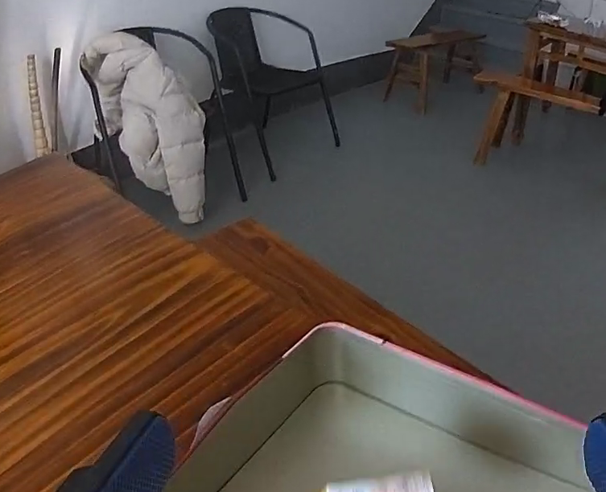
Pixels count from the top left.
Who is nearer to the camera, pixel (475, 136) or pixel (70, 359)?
Pixel (70, 359).
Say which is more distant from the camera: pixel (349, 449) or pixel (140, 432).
Pixel (349, 449).
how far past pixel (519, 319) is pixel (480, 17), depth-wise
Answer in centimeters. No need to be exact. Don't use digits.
Two hundred thirteen centimetres.
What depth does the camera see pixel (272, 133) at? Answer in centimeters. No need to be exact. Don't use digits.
Two hundred seventy-one centimetres.
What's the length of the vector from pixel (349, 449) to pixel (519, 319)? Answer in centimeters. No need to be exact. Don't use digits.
One hundred thirty-four centimetres.
